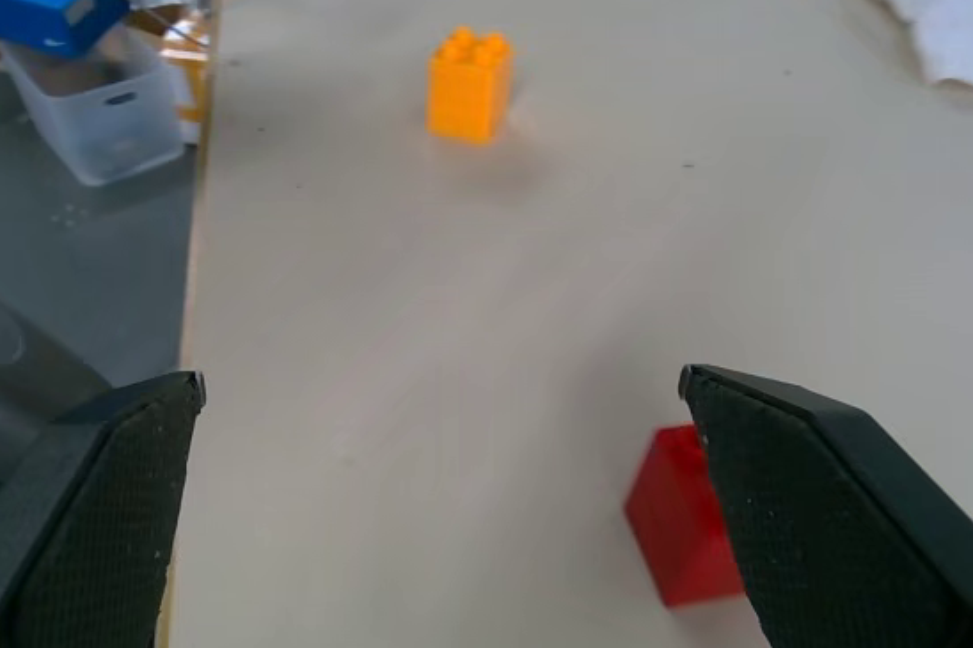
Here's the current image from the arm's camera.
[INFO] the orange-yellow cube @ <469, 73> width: 0.04 metres.
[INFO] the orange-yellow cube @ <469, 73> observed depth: 0.31 metres.
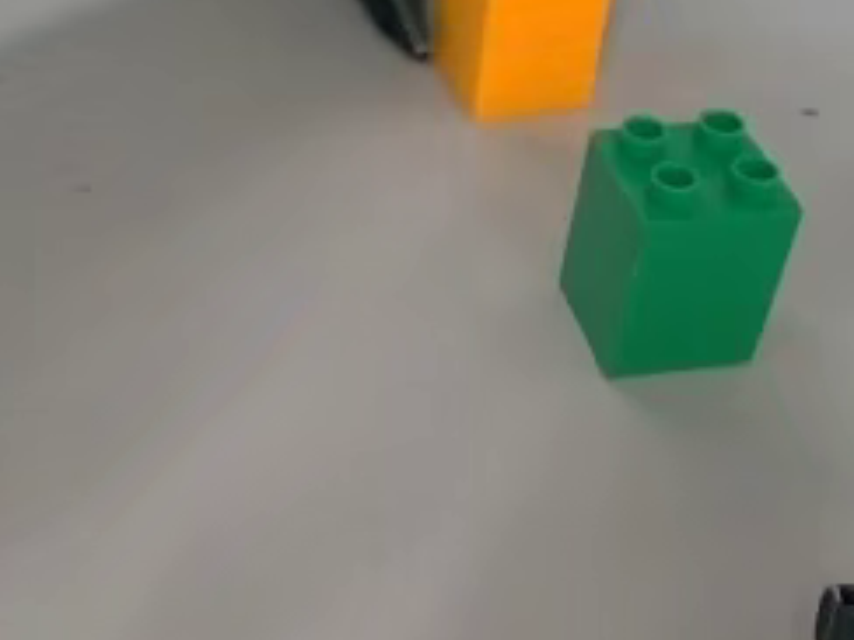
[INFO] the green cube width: 0.04 metres.
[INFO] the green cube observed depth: 0.24 metres.
